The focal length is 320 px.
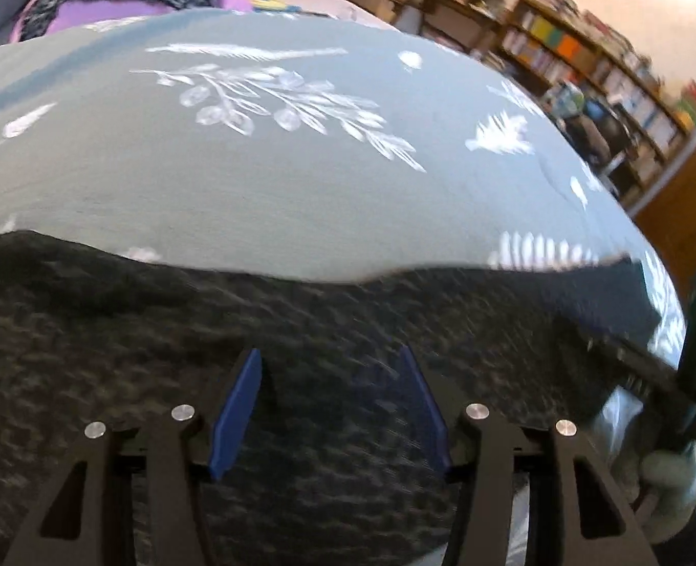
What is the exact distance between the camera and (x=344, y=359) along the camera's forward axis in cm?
15.7

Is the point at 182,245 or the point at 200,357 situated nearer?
the point at 200,357

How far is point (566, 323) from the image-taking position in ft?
0.719

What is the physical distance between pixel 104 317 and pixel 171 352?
0.144 ft

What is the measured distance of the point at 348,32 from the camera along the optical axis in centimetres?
45.3

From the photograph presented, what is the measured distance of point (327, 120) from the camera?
29.9 cm

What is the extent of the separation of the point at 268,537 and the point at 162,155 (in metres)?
0.262

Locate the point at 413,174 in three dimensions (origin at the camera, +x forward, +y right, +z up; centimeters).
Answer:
(29.3, 6.5, 10.6)

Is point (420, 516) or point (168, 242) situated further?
point (168, 242)

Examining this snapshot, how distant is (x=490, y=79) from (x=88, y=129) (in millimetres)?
797

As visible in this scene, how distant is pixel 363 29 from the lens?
476 millimetres

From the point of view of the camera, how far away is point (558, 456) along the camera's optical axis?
5.6 centimetres

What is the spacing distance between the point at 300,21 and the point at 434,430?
2.061ft

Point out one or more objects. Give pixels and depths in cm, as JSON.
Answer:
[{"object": "grey-green bedspread", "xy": [231, 177], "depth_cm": 21.6}, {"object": "pants", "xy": [180, 331], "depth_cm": 13.9}]

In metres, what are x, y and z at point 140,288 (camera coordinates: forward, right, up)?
(0.140, -0.109, -0.004)

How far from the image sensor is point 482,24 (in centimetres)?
169.0

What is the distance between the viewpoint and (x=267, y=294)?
16.5 centimetres

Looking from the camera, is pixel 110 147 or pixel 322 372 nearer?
pixel 322 372
